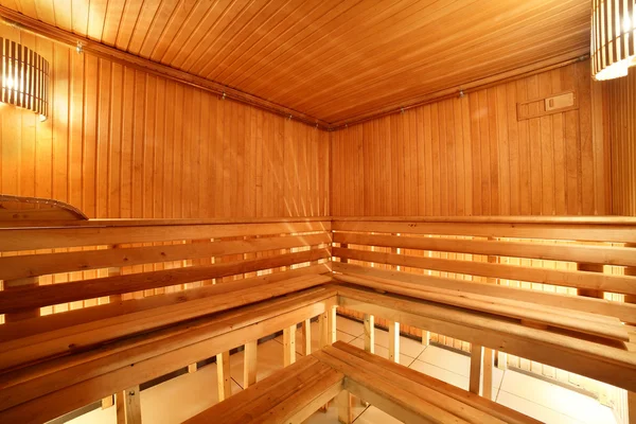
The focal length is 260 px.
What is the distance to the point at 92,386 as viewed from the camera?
4.30ft

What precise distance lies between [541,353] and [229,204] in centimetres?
334

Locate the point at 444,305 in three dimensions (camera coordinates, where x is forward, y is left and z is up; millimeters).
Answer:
(2287, -1113, -824)

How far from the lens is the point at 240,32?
2369 mm

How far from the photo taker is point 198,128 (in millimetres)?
3221

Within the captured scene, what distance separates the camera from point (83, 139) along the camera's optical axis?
2482mm

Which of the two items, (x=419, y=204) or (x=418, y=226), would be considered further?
(x=419, y=204)

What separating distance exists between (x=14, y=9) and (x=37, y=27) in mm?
149

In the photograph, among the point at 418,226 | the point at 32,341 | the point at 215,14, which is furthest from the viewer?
the point at 418,226

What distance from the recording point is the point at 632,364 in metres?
1.38

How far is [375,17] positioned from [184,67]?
211 centimetres

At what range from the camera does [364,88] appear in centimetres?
347

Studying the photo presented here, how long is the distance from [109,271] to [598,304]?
3.54 m

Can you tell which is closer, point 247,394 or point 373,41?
point 247,394

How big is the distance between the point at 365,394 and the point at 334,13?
2.95 meters

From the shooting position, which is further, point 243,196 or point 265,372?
point 243,196

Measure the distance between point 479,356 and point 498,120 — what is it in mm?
2741

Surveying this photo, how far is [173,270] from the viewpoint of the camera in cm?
221

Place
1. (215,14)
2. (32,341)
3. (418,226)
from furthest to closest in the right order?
(418,226), (215,14), (32,341)

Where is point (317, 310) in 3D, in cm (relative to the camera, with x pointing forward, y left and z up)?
(246, 1, -93)

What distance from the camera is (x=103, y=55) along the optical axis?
255 cm

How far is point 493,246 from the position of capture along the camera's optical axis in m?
2.34

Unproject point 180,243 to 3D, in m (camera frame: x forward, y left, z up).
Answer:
(2.35, 1.24, -0.28)
